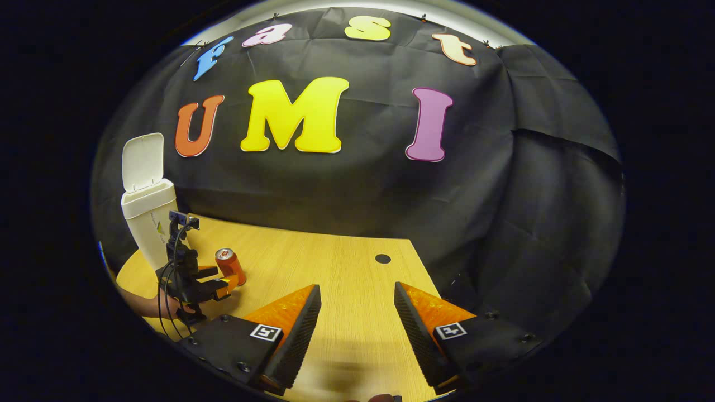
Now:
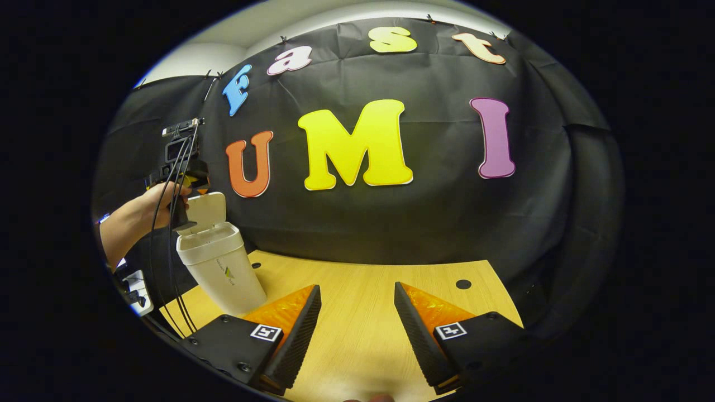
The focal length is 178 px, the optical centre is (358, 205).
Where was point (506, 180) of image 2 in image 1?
[434, 165]
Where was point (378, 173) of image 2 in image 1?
[309, 140]
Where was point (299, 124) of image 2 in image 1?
[249, 90]
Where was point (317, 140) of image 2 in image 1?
[260, 106]
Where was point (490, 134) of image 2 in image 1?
[425, 120]
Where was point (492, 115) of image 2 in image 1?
[432, 105]
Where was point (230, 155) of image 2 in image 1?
[181, 116]
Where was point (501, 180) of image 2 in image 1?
[428, 164]
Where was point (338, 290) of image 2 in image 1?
[260, 254]
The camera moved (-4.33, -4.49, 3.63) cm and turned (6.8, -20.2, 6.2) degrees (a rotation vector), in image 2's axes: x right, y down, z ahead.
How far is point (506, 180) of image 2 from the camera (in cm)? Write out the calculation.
Same point in image 1: (434, 165)
Lens distortion: too large to triangulate
Estimated depth ≈ 41.5 cm
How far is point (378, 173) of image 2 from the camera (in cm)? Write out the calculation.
Same point in image 1: (309, 140)
Lens distortion: too large to triangulate
Estimated depth ≈ 51.5 cm
